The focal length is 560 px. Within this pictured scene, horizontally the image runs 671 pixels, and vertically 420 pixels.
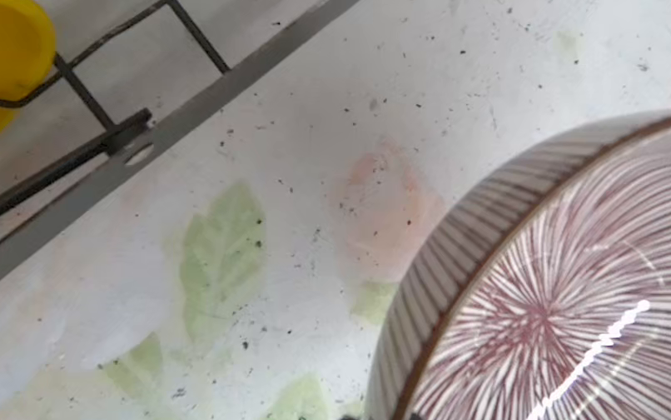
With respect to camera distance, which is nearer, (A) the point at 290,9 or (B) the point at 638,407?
(B) the point at 638,407

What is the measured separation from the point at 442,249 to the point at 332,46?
13.3 cm

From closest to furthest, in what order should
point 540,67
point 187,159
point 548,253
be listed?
point 548,253
point 187,159
point 540,67

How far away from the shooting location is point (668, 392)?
13.9 cm

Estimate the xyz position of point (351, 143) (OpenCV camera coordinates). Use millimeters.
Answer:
(7, -25, 213)

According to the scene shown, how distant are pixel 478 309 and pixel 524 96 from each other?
12.1 centimetres

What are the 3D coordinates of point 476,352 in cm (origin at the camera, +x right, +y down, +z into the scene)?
(3.4, 3.1, 13.6)

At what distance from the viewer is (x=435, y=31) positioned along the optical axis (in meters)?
0.21

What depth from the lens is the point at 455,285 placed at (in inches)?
3.28

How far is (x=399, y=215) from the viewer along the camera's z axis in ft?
0.71

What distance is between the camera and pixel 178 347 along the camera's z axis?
0.678ft

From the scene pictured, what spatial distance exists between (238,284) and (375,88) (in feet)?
0.28

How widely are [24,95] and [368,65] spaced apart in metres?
0.11

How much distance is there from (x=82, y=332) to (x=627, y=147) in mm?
181

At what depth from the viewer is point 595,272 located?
0.13 meters

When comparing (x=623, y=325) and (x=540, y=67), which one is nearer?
(x=623, y=325)

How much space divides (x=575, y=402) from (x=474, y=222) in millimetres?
78

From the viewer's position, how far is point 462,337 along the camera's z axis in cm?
13.3

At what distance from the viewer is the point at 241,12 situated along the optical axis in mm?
201

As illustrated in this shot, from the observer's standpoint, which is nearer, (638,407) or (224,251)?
(638,407)

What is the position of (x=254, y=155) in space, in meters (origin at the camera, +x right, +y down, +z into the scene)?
(-0.029, -0.020, 0.207)

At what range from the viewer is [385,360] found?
3.71 inches

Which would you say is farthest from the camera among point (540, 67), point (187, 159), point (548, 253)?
point (540, 67)
